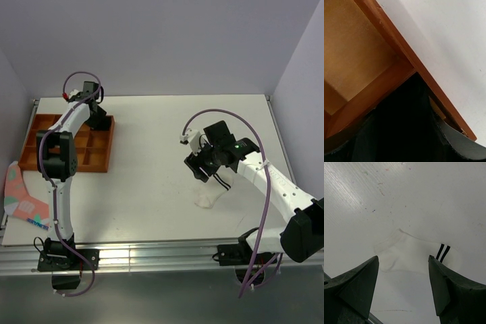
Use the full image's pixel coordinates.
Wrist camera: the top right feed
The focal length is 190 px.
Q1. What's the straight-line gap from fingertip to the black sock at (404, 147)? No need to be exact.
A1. 3 cm

